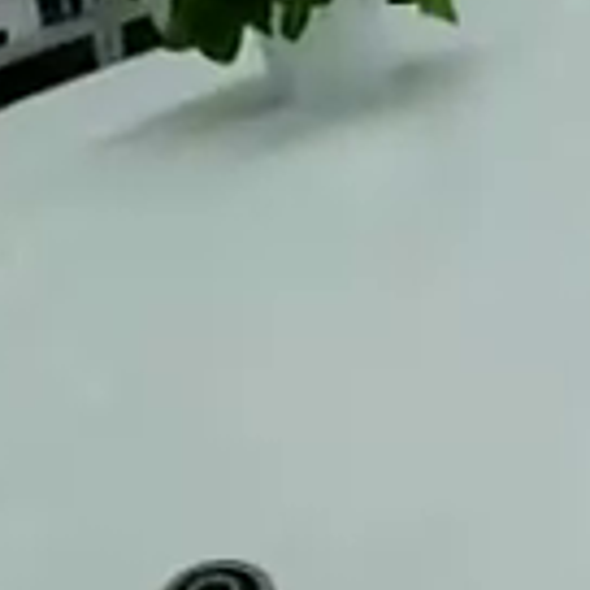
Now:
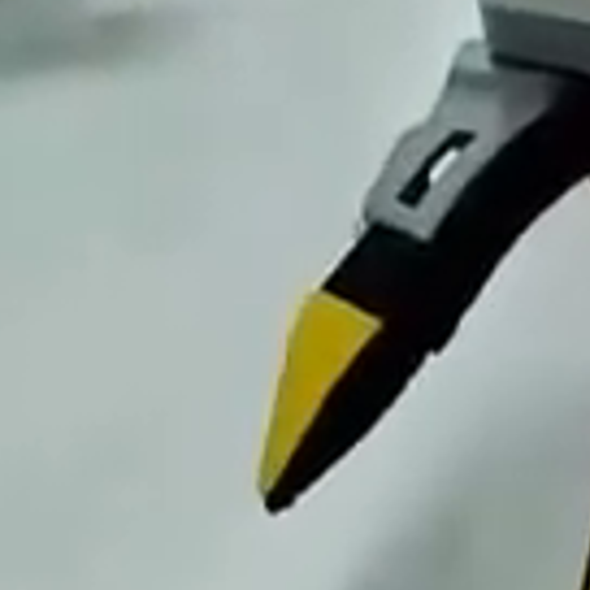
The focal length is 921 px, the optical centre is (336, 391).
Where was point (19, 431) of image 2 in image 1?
[275, 439]
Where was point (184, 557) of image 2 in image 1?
[370, 531]
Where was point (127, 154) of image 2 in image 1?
[402, 203]
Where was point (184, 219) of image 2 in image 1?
[435, 264]
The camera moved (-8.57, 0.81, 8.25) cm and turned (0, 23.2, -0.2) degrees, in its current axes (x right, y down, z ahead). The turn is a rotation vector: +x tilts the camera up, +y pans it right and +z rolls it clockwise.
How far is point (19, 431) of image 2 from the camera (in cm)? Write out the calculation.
Same point in image 1: (275, 439)
Lens distortion: too large to triangulate
Depth ≈ 29.0 cm
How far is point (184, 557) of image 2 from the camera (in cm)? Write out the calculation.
Same point in image 1: (370, 531)
Lens distortion: small
Corrected for the turn = (370, 531) rotated by (0, -23.2, 0.2) degrees = (-20, 540)
Parallax in x = -20 − 184 = -204 px
Pixels from centre = -20 − 336 = -356 px
Depth = (focal length × move right − pixels from centre × move ahead) / parallax = (921 × (-8.57) − (-356) × 8.25) / (-204) = (-7892.97 − (-2937)) / (-204) = -4955.97 / (-204) = 24.3 cm
